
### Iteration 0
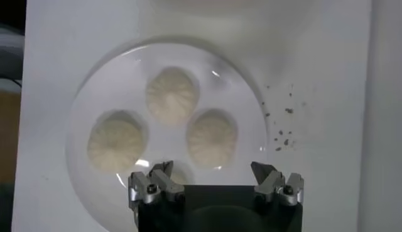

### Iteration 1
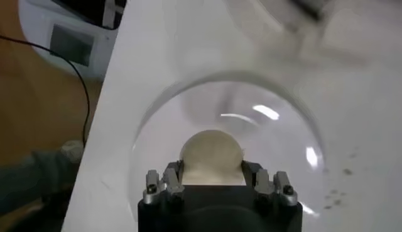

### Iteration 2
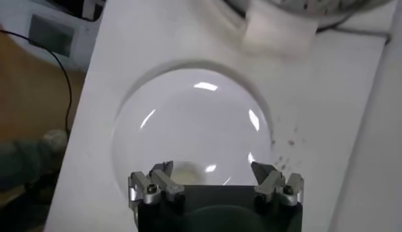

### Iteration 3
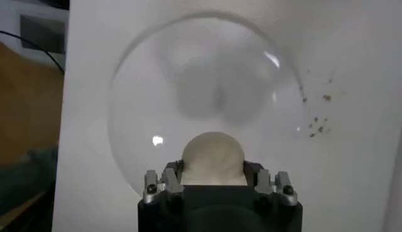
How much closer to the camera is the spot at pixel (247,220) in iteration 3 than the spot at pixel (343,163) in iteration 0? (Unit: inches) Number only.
9.6
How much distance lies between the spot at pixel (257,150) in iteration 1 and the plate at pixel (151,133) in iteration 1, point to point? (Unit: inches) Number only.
6.9
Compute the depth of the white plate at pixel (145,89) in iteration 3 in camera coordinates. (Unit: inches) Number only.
12.7
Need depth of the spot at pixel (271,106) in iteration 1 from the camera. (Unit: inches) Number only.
12.8
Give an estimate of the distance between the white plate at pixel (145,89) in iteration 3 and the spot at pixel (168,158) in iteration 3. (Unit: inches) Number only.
4.7
